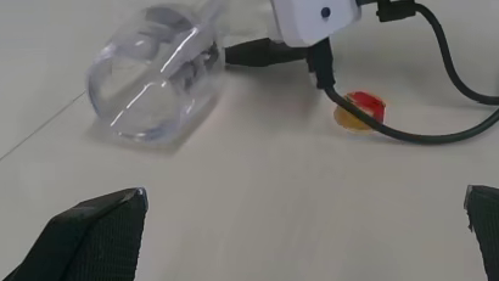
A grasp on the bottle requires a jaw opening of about 3.6 in.
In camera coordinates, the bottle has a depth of 12.0 in.
